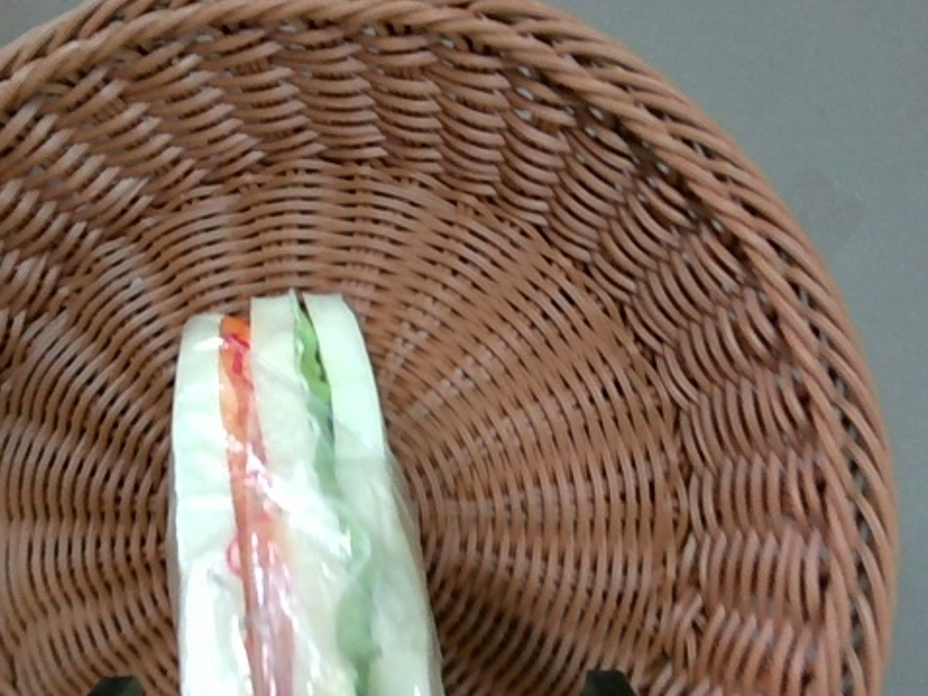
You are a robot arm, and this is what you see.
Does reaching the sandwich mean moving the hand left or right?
left
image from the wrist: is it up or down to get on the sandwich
up
